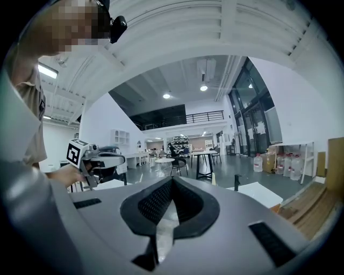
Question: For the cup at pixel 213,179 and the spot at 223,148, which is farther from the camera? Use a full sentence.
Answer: In terms of distance to the camera, between the cup at pixel 213,179 and the spot at 223,148 the larger belongs to the spot at 223,148.

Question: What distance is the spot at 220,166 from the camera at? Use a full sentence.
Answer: From the viewpoint of this photo, the spot at 220,166 is 3.10 m away.

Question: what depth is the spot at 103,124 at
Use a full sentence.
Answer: The camera is separated from the spot at 103,124 by 2.71 m.

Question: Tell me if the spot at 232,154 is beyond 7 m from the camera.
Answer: Nope.

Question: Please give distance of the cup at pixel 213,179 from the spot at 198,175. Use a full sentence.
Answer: The vector from the cup at pixel 213,179 to the spot at 198,175 has a length of 1.86 m.

